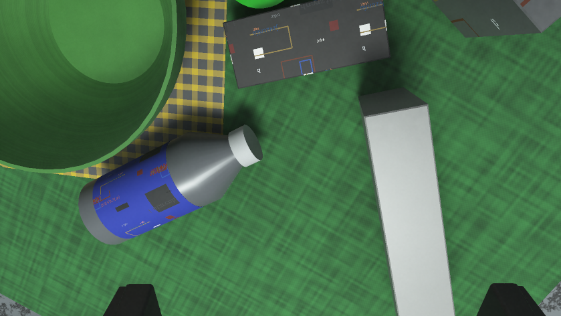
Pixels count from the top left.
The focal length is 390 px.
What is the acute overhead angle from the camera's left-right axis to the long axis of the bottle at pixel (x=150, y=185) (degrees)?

27°

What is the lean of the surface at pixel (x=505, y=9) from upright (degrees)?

0°

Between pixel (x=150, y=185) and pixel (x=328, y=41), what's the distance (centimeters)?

16.7 cm

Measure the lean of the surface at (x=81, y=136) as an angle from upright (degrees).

28°

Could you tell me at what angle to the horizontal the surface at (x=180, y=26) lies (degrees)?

84°

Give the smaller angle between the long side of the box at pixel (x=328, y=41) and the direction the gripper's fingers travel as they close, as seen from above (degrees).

12°

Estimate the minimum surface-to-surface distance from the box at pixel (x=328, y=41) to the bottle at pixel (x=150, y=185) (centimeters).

2.8 cm

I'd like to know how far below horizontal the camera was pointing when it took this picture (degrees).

72°

